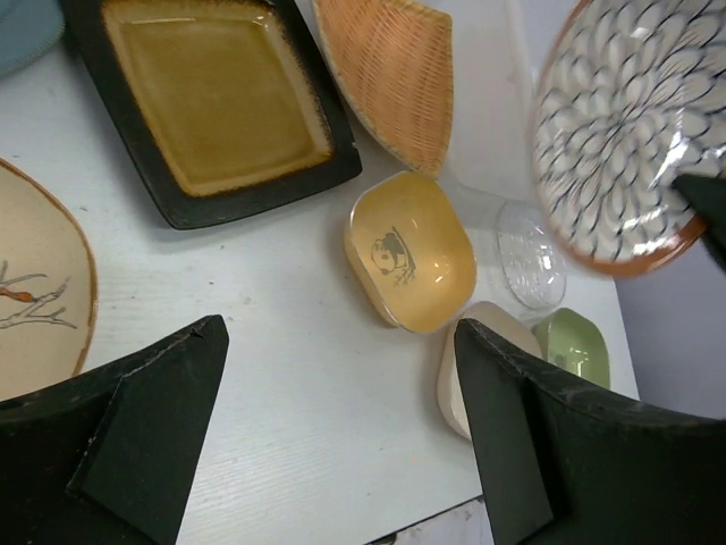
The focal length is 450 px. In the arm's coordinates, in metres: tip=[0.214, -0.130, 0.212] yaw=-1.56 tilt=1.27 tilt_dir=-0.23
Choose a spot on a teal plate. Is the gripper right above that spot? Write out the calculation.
Teal plate: at (31, 23)
Spot straight below the gripper: (166, 370)
Error right in the picture ≈ -0.115 m
Error up in the picture ≈ 0.204 m
Picture right, in the arm's axes = (cos(yaw), sin(yaw)) = (cos(-1.56), sin(-1.56)) = (0.011, -1.000)
Picture up, in the arm's axes = (-sin(yaw), cos(yaw)) = (1.000, 0.011)
Move = error right × picture right + error up × picture up = -0.115 × (0.011, -1.000) + 0.204 × (1.000, 0.011) = (0.203, 0.117) m
New position = tip + move = (0.214, -0.130) + (0.203, 0.117) = (0.417, -0.013) m
Distance to move = √(0.203² + 0.117²) = 0.234 m
Lined up (within 0.02 m)? 0.234 ≥ 0.02, so no
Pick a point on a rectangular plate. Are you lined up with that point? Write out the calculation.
Rectangular plate: at (218, 91)
Spot straight below the gripper: (166, 370)
Error right in the picture ≈ 0.006 m
Error up in the picture ≈ 0.219 m
Picture right, in the arm's axes = (cos(yaw), sin(yaw)) = (cos(-1.56), sin(-1.56)) = (0.011, -1.000)
Picture up, in the arm's axes = (-sin(yaw), cos(yaw)) = (1.000, 0.011)
Move = error right × picture right + error up × picture up = 0.006 × (0.011, -1.000) + 0.219 × (1.000, 0.011) = (0.219, -0.004) m
New position = tip + move = (0.214, -0.130) + (0.219, -0.004) = (0.433, -0.134) m
Distance to move = √(0.219² + (-0.004)²) = 0.219 m
Lined up (within 0.02 m)? 0.219 ≥ 0.02, so no
